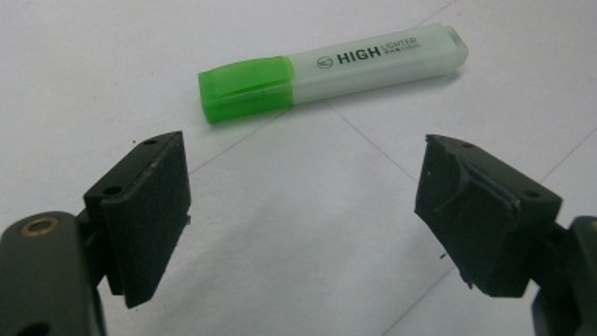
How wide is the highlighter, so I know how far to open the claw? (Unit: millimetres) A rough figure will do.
22

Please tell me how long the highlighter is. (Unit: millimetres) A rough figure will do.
118

